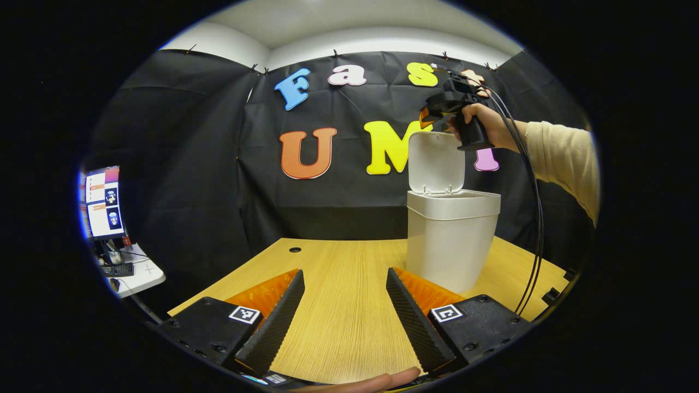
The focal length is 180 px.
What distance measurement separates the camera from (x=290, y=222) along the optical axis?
80.7 centimetres

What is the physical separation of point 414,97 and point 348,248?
918mm

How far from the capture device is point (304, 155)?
783 millimetres

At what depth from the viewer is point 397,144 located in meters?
0.745

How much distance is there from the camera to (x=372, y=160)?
0.757 meters

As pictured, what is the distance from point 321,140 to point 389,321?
0.817m

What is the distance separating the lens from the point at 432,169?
1.399 feet

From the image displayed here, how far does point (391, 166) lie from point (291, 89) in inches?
29.62

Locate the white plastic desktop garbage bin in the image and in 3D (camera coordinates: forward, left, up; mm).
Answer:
[450, 239], at (276, -192, -79)

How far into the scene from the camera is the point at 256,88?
0.743 metres

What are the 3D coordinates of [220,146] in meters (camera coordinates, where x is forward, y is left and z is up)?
(0.646, 0.619, 0.309)

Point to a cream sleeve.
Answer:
[568,158]

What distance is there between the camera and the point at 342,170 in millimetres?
773

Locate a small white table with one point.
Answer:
(139, 273)

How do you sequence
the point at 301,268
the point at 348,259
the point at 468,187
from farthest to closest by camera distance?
1. the point at 468,187
2. the point at 348,259
3. the point at 301,268

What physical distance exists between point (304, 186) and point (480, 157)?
882 millimetres

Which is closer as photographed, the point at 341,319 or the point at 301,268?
the point at 341,319

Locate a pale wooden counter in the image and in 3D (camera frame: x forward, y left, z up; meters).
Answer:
[338, 305], at (0.336, 0.019, -0.271)

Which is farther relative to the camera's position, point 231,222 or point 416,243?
point 231,222

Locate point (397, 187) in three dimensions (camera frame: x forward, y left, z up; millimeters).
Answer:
(746, -224, 74)

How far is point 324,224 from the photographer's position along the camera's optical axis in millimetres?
789

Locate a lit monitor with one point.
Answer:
(102, 202)
